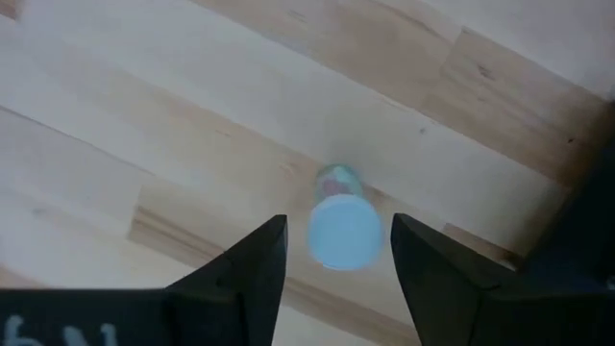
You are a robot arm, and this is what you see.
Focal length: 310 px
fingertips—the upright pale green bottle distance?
0.2 inches
